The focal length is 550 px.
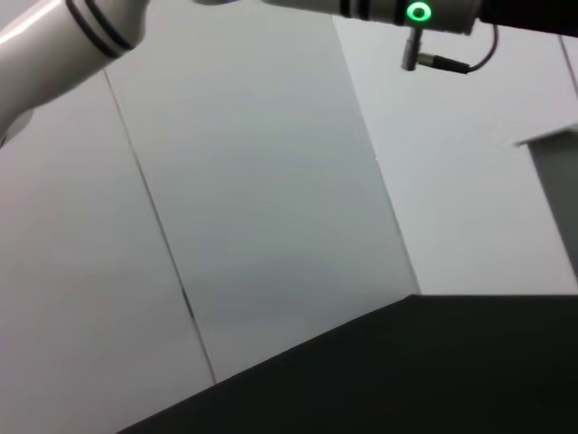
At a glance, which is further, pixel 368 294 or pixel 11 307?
pixel 368 294

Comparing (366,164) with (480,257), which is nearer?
(480,257)

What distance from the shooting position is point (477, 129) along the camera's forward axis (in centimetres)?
78.5

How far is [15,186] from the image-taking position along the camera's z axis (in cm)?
72.0

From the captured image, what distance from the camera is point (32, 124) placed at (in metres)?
0.74

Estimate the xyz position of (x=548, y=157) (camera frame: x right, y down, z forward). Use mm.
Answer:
(323, -77, 703)

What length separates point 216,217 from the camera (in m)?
0.85

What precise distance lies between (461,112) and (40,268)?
622 millimetres

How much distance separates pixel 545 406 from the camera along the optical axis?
17.66 inches

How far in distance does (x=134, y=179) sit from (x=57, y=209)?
0.11 meters

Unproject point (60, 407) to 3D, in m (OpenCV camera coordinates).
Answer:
(-0.307, 0.247, 0.722)

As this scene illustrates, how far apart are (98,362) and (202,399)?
15.0 centimetres

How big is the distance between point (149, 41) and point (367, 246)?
1.602 feet

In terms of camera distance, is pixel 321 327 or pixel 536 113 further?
pixel 321 327

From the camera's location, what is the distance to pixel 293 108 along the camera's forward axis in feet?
3.05

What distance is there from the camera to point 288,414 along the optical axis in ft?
1.99

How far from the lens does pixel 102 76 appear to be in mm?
786

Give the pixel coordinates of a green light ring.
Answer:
(417,14)
